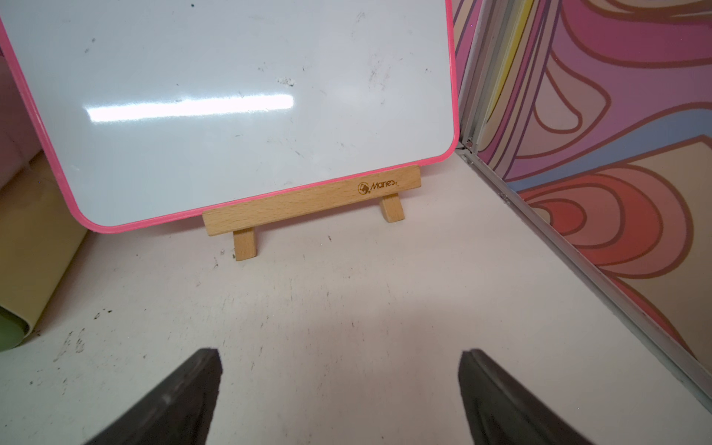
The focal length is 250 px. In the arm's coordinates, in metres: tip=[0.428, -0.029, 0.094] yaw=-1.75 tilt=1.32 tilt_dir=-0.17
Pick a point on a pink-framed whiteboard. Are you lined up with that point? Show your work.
Pink-framed whiteboard: at (231, 108)
Spot straight below the gripper: (348, 425)
Gap right in the picture: about -0.096 m
Gap up in the picture: about 0.174 m
Picture right, in the arm's axes = (cos(yaw), sin(yaw)) = (cos(-1.75), sin(-1.75)) = (-0.178, -0.984)
Picture up, in the arm's axes = (-sin(yaw), cos(yaw)) = (0.984, -0.178)
Move = gap right * picture right + gap up * picture up = -0.096 * (-0.178, -0.984) + 0.174 * (0.984, -0.178) = (0.188, 0.063) m
New position = tip + move = (0.428, -0.029) + (0.188, 0.063) = (0.616, 0.034) m
Length of the move = sqrt(0.188^2 + 0.063^2) = 0.198 m
Lined up (within 0.02 m)? 0.198 >= 0.02, so no
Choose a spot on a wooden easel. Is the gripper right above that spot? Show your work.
Wooden easel: at (309, 205)
Spot straight below the gripper: (348, 425)
Gap right in the picture: about -0.037 m
Gap up in the picture: about 0.148 m
Picture right, in the arm's axes = (cos(yaw), sin(yaw)) = (cos(-1.75), sin(-1.75)) = (-0.178, -0.984)
Picture up, in the arm's axes = (-sin(yaw), cos(yaw)) = (0.984, -0.178)
Move = gap right * picture right + gap up * picture up = -0.037 * (-0.178, -0.984) + 0.148 * (0.984, -0.178) = (0.152, 0.010) m
New position = tip + move = (0.428, -0.029) + (0.152, 0.010) = (0.580, -0.019) m
Length of the move = sqrt(0.152^2 + 0.010^2) = 0.152 m
Lined up (within 0.02 m)? 0.152 >= 0.02, so no
